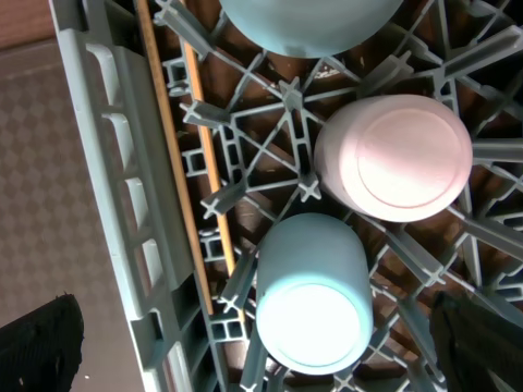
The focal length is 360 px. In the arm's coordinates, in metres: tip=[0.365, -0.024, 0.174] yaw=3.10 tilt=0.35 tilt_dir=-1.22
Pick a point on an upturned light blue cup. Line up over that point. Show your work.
Upturned light blue cup: pixel (312, 305)
Going straight down, the gripper lands at: (278, 226)
Offset right in the picture ≈ 0.020 m
Offset up in the picture ≈ -0.026 m
Picture right, in the arm's axes = (cos(yaw), sin(yaw)) = (cos(3.10), sin(3.10)) = (-0.999, 0.042)
Picture up, in the arm's axes = (-sin(yaw), cos(yaw)) = (-0.042, -0.999)
Move = offset right * picture right + offset up * picture up = 0.020 * (-0.999, 0.042) + (-0.026) * (-0.042, -0.999) = (-0.019, 0.027) m
New position = tip + move = (0.365, -0.024) + (-0.019, 0.027) = (0.346, 0.003) m
Distance to move = sqrt((-0.019)^2 + 0.027^2) = 0.033 m
Lined up before moving (within 0.02 m)? 0.033 >= 0.02, so no
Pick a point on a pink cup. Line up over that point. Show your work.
Pink cup: pixel (393, 153)
Going straight down, the gripper lands at: (278, 226)
Offset right in the picture ≈ 0.053 m
Offset up in the picture ≈ 0.047 m
Picture right, in the arm's axes = (cos(yaw), sin(yaw)) = (cos(3.10), sin(3.10)) = (-0.999, 0.042)
Picture up, in the arm's axes = (-sin(yaw), cos(yaw)) = (-0.042, -0.999)
Move = offset right * picture right + offset up * picture up = 0.053 * (-0.999, 0.042) + 0.047 * (-0.042, -0.999) = (-0.055, -0.045) m
New position = tip + move = (0.365, -0.024) + (-0.055, -0.045) = (0.310, -0.069) m
Distance to move = sqrt((-0.055)^2 + (-0.045)^2) = 0.071 m
Lined up before moving (within 0.02 m)? 0.071 >= 0.02, so no
